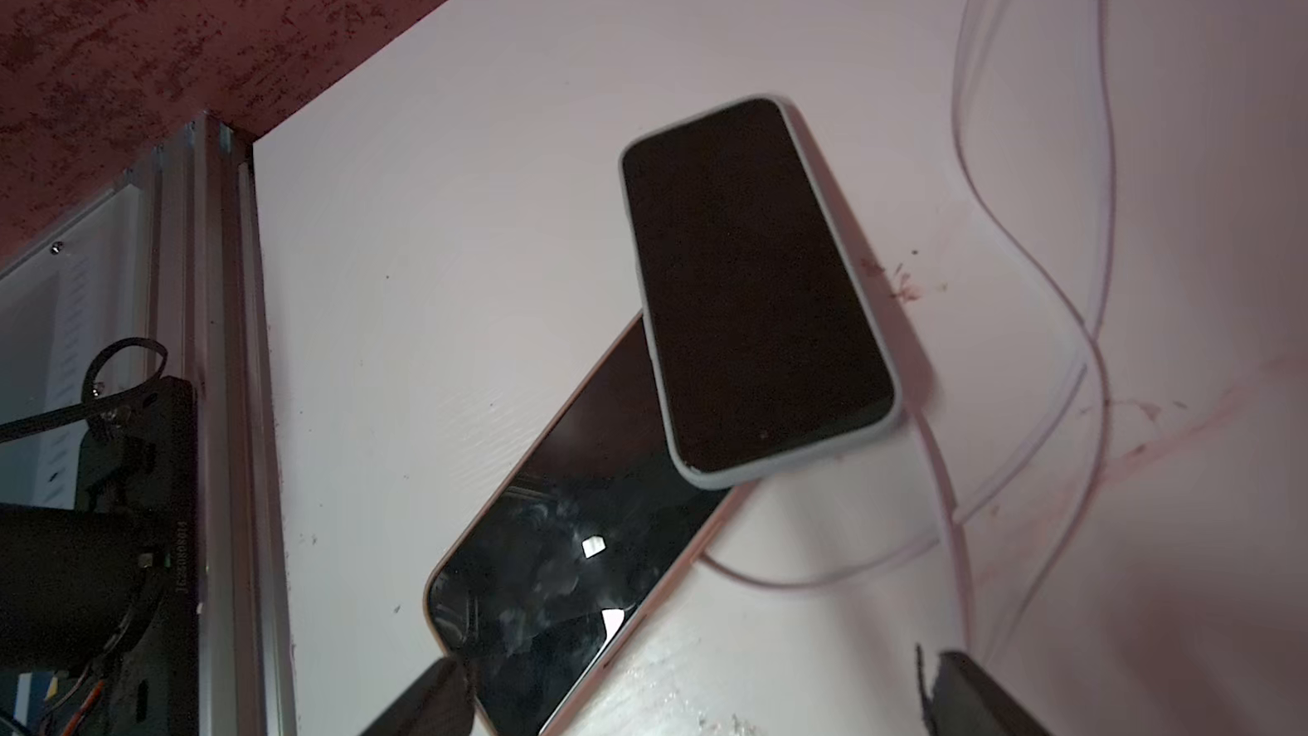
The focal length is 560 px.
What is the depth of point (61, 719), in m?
0.240
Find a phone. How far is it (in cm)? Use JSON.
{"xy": [770, 357], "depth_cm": 18.5}
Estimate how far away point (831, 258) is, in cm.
19.2
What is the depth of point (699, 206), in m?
0.218
